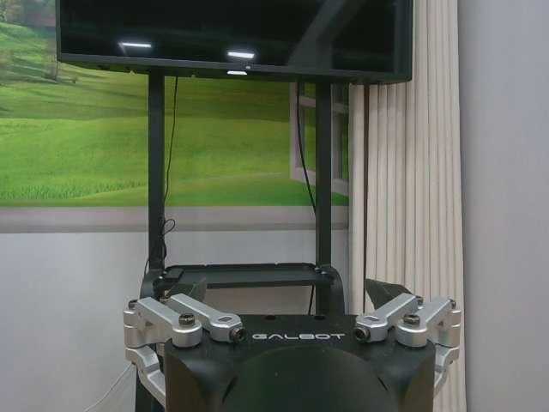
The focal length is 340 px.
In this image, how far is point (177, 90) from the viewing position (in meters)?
1.12

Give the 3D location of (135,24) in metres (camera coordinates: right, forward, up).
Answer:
(-0.348, 0.859, 0.478)

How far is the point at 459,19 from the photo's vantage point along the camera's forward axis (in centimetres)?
110.6

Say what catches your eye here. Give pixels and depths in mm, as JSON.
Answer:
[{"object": "stand", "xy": [240, 275], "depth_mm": 955}]

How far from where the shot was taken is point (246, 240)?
3.802 ft

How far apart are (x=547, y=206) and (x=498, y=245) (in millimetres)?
187

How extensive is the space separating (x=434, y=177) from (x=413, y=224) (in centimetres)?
16.6

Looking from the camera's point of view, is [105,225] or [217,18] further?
[105,225]

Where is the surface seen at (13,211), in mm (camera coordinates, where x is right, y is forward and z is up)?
(-833, 1076, -9)

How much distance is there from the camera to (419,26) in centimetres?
106.4

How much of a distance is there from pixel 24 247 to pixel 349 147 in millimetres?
1110

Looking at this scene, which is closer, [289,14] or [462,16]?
[289,14]

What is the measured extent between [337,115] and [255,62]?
394mm

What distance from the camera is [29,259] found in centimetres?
108.5

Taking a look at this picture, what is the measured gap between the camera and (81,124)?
3.590 feet

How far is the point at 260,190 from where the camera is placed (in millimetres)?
1160

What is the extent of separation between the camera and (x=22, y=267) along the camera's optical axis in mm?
1083
